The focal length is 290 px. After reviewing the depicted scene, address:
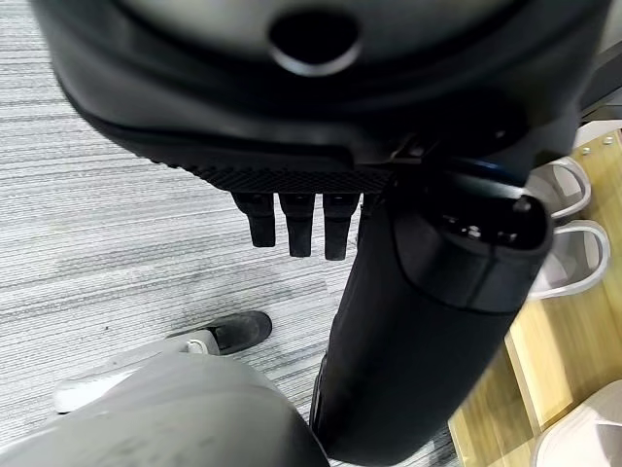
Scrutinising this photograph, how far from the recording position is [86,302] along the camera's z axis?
1.576ft

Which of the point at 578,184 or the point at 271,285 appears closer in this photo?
the point at 578,184

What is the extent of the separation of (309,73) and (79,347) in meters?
0.611

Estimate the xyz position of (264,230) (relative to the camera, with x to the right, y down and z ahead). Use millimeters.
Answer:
(-31, -8, 148)

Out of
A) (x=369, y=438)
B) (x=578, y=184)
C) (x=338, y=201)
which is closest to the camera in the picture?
(x=369, y=438)

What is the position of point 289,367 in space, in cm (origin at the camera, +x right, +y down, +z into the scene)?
(-6.7, 22.5, 54.7)

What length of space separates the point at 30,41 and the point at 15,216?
0.311 m

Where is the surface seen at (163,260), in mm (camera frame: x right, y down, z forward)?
(-281, 25, 513)

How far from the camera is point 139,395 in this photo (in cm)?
12.4

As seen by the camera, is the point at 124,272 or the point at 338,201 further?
the point at 124,272

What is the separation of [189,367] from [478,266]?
0.618 ft

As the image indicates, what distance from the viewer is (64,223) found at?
0.482m

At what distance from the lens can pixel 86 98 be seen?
1.95 inches

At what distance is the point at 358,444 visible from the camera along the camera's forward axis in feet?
0.256

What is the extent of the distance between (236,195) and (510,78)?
10.0cm

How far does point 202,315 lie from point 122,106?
1.719 ft

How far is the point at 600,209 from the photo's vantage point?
0.413m

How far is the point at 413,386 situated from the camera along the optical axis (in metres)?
0.063

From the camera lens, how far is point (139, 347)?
0.487 metres

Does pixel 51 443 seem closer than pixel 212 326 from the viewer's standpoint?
Yes

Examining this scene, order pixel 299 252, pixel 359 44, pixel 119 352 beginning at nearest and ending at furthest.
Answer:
pixel 359 44 → pixel 299 252 → pixel 119 352

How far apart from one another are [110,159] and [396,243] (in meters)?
0.615

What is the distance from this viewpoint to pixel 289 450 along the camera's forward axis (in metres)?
0.078
